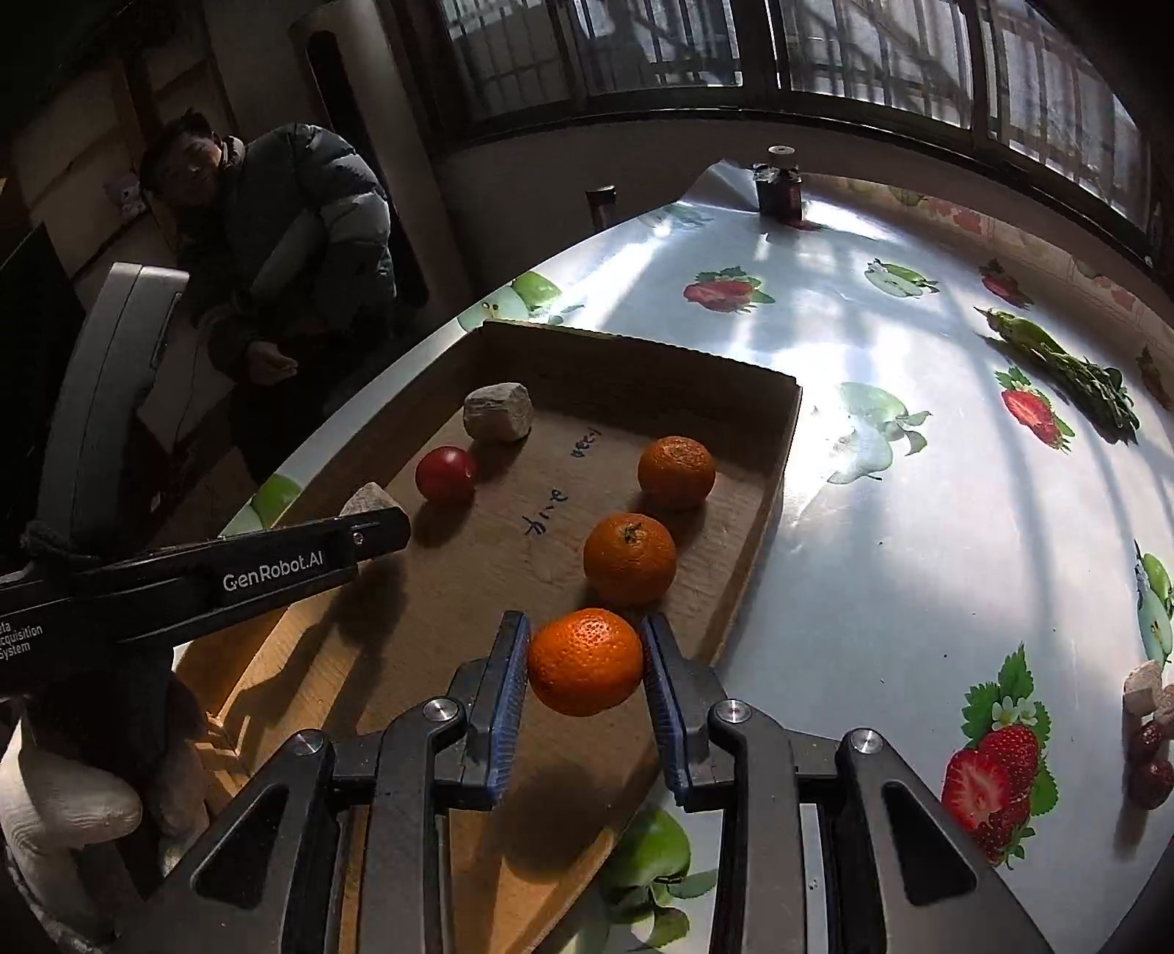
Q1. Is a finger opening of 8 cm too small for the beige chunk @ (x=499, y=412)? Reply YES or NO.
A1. NO

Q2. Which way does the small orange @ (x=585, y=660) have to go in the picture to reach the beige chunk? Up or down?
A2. up

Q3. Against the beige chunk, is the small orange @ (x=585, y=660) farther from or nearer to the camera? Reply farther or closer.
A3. closer

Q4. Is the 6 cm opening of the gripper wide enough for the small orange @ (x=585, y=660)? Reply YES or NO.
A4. YES

